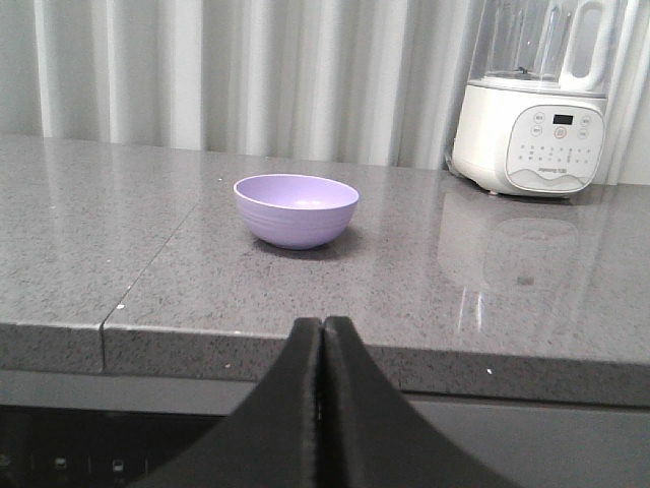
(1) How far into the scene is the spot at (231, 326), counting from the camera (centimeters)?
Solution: ~37.8 cm
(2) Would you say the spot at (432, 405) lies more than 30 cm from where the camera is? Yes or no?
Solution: yes
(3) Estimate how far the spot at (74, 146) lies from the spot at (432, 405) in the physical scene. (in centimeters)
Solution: ~78.3 cm
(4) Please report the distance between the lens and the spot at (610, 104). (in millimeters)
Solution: ~947 mm
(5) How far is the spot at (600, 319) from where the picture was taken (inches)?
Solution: ~17.4 in
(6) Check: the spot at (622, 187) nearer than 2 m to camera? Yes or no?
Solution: yes
